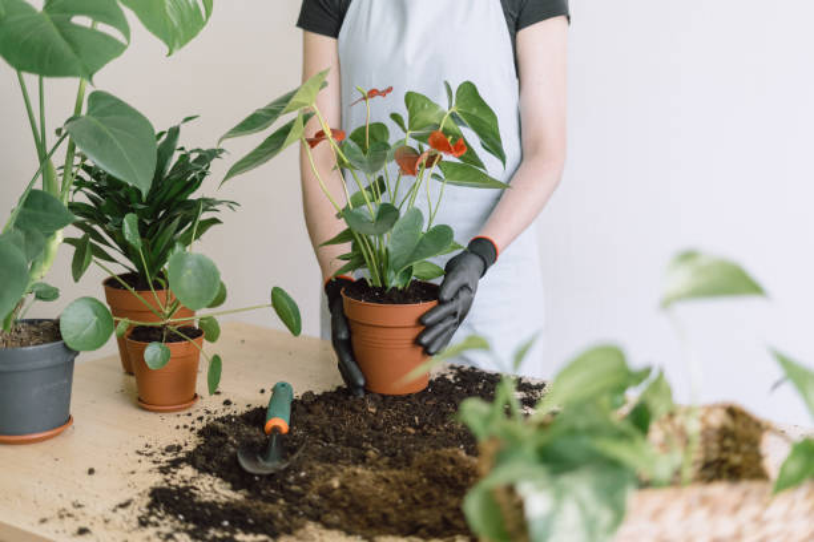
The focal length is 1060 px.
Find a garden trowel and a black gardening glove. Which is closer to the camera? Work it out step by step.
Garden trowel: pixel (274, 435), depth ≈ 128.8 cm
Black gardening glove: pixel (456, 294), depth ≈ 153.2 cm
Comparison: 128.8 < 153.2
Closer: garden trowel
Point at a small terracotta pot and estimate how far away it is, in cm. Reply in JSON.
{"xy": [387, 343], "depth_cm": 143.6}
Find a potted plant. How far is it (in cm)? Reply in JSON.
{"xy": [386, 211], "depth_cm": 136.3}
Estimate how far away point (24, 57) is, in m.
1.14
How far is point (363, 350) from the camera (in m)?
1.46
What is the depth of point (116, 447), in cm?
132.7
